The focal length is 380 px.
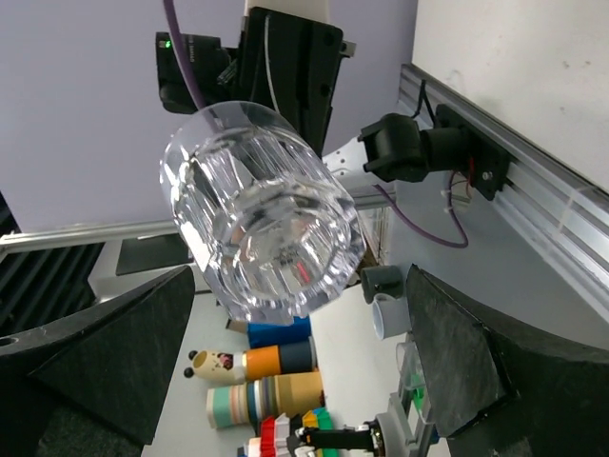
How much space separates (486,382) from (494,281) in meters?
0.494

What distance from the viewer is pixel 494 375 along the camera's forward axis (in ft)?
0.247

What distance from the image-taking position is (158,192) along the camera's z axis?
83.8 centimetres

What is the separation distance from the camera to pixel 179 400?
2614mm

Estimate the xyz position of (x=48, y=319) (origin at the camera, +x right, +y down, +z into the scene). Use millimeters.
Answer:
(-2014, 708, 2824)

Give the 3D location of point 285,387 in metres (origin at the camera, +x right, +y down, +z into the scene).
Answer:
(-0.169, 1.052, 2.432)

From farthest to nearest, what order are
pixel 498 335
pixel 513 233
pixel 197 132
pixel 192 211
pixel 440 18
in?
pixel 440 18 > pixel 513 233 > pixel 197 132 > pixel 192 211 > pixel 498 335

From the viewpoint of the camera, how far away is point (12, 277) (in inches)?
100.61

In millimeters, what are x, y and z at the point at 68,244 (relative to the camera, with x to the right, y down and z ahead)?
(-565, 41, 862)

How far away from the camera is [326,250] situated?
15.1 cm

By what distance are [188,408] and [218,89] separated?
9.050 ft

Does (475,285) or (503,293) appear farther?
(475,285)

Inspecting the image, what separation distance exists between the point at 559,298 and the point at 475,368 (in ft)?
1.276

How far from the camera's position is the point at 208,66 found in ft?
0.988

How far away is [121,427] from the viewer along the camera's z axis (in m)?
0.093

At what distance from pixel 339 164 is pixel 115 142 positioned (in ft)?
1.654

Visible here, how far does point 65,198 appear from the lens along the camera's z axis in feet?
2.681

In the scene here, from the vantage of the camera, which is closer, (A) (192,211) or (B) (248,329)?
(A) (192,211)

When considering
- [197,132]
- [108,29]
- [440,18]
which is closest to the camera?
[197,132]

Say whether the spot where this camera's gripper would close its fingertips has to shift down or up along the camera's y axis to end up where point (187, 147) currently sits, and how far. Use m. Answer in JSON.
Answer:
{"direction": "up", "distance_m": 0.053}

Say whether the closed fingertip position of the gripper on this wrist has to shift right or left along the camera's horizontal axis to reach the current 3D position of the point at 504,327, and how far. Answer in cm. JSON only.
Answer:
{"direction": "right", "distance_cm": 4.9}

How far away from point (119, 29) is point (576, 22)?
67.7cm

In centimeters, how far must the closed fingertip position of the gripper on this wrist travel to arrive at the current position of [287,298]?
1.3

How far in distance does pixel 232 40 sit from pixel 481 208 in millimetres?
522

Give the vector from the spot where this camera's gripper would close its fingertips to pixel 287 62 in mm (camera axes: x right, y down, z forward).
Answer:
(-10, -121, 83)

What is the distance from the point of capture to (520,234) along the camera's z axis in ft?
1.474

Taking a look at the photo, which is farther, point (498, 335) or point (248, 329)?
point (248, 329)
